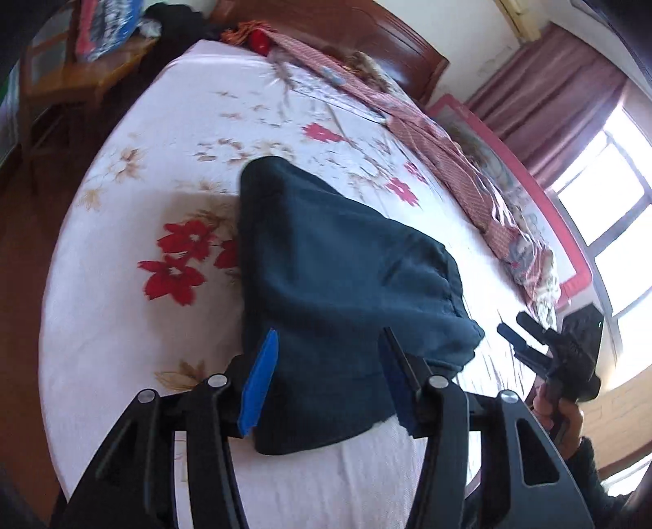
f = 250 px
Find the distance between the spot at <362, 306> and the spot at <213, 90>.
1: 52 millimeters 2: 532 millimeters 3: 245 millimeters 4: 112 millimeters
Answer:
2
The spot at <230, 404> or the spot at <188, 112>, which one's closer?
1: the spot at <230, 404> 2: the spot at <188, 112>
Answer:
1
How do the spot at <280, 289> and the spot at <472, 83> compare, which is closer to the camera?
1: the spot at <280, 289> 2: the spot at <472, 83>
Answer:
1
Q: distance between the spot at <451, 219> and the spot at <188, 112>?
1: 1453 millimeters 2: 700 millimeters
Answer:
2
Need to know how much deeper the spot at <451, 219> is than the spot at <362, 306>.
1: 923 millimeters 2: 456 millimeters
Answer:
2
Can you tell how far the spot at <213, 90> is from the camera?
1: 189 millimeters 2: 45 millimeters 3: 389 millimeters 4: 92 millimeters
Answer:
3
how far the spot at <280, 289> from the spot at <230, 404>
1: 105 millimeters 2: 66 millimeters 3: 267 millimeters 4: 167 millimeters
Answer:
1
